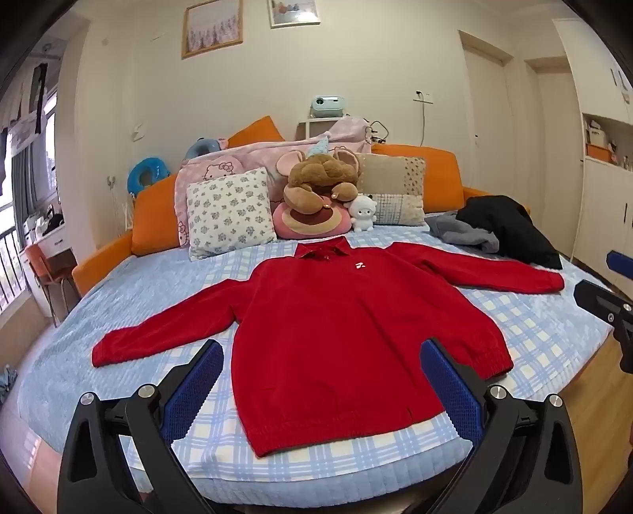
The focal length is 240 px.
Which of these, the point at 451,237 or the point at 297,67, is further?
the point at 297,67

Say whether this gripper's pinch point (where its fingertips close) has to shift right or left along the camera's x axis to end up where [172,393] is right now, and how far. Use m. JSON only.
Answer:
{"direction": "left", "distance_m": 0.054}

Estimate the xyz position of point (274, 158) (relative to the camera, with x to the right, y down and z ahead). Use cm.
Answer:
(-22.7, -55.4, 109.7)

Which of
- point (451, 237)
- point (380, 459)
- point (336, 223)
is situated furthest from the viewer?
point (336, 223)

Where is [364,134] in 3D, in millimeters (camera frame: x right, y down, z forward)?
(246, -772, 1215)

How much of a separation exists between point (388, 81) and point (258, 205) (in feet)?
4.089

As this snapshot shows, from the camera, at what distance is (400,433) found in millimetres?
271

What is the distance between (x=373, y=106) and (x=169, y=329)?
1.607 m

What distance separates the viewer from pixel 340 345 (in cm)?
41.3

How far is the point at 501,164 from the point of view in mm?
1632

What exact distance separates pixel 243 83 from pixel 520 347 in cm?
180.9

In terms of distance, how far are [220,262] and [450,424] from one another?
34.40 inches

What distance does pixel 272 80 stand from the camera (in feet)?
3.861

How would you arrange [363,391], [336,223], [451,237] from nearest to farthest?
[363,391]
[451,237]
[336,223]

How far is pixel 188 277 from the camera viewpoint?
803 mm

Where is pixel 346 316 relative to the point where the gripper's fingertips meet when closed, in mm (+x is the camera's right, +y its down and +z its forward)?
(51, 55, 350)

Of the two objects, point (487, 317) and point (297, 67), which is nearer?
point (487, 317)

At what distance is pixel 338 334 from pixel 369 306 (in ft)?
0.341

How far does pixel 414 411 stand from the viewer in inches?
11.43

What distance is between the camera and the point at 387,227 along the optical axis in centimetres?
112.4

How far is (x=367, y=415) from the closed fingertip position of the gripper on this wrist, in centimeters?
24.3

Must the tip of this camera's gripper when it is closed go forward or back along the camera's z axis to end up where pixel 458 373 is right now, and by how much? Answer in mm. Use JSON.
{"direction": "back", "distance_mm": 53}

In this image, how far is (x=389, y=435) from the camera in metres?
0.271

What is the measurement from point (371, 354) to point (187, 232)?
3.527ft

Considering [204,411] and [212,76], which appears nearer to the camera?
[204,411]

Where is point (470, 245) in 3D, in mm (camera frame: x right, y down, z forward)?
(545, -93, 771)

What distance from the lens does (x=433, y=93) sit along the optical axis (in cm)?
128.4
